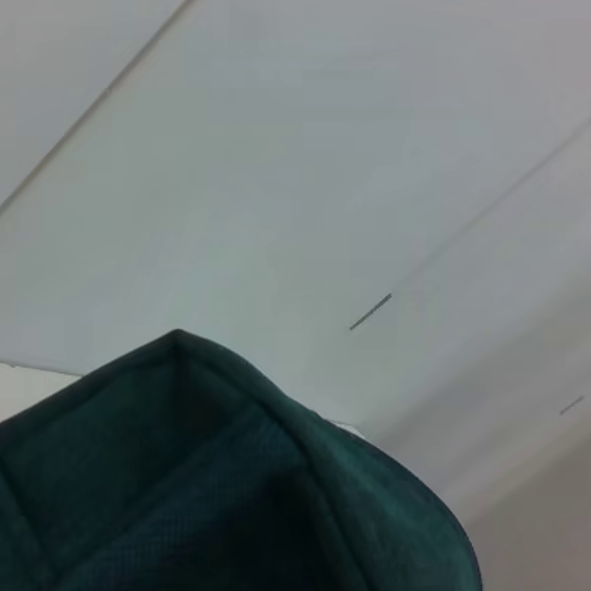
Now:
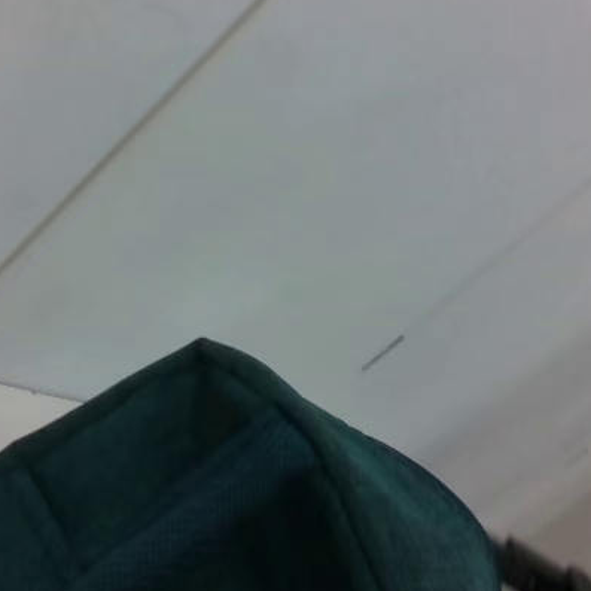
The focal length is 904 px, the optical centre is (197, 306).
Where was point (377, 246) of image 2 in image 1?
[360, 206]
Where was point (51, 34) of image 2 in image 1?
[5, 1]
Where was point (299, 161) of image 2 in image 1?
[276, 123]
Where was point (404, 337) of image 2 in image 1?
[391, 295]
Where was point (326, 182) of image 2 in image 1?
[305, 143]
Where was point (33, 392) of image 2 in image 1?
[12, 365]
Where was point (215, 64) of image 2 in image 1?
[181, 27]
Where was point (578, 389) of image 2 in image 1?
[569, 338]
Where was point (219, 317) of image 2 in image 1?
[200, 284]
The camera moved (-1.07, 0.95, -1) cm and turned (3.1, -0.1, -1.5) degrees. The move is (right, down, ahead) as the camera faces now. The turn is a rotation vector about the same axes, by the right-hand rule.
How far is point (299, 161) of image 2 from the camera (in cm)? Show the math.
In image 1: (276, 123)
Lens distortion: small
Corrected for the turn = (276, 123) rotated by (-3.1, 0.1, 1.5) degrees = (281, 176)
Parallax in x = 281 - 299 = -18 px
Pixels from centre = 281 - 197 = 84 px
Depth = (focal length · move right - pixels from centre · move ahead) / parallax = (904 · (-1.07) - 84 · (-1)) / (-18) = (-967.28 - (-84)) / (-18) = -883.28 / (-18) = 49.1 cm
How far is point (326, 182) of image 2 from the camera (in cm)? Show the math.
In image 1: (305, 143)
Lens distortion: small
Corrected for the turn = (305, 143) rotated by (-3.1, 0.1, 1.5) degrees = (309, 196)
Parallax in x = 309 - 326 = -17 px
Pixels from centre = 309 - 197 = 112 px
Depth = (focal length · move right - pixels from centre · move ahead) / parallax = (904 · (-1.07) - 112 · (-1)) / (-17) = (-967.28 - (-112)) / (-17) = -855.28 / (-17) = 50.3 cm
